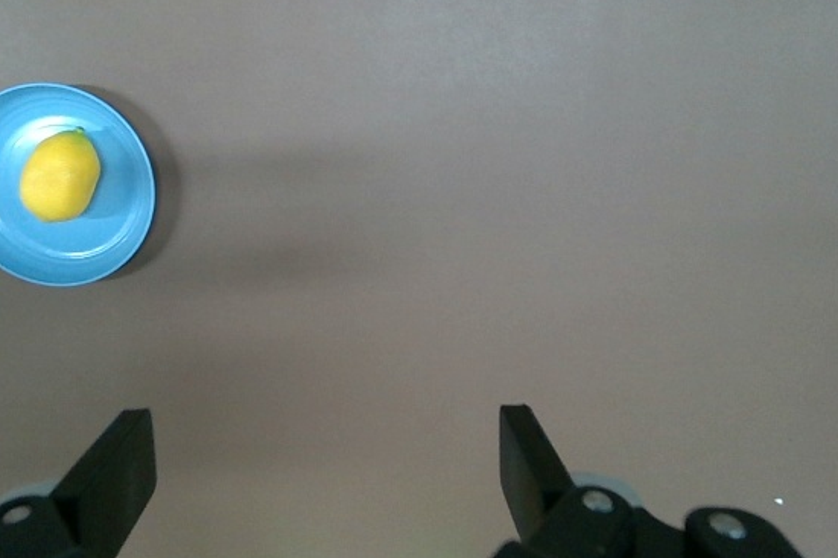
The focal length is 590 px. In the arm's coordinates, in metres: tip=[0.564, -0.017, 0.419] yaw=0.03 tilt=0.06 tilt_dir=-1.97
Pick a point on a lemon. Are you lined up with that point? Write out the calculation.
Lemon: at (61, 174)
Going straight down, the gripper lands at: (363, 186)
Error right in the picture: about -0.266 m
Error up in the picture: about 0.022 m
Picture right, in the arm's axes = (cos(yaw), sin(yaw)) = (cos(0.03), sin(0.03)) = (1.000, 0.030)
Picture up, in the arm's axes = (-sin(yaw), cos(yaw)) = (-0.030, 1.000)
Move = error right * picture right + error up * picture up = -0.266 * (1.000, 0.030) + 0.022 * (-0.030, 1.000) = (-0.267, 0.014) m
New position = tip + move = (0.564, -0.017) + (-0.267, 0.014) = (0.297, -0.003) m
Distance to move = sqrt((-0.267)^2 + 0.014^2) = 0.267 m
Lined up (within 0.02 m)? 0.267 >= 0.02, so no
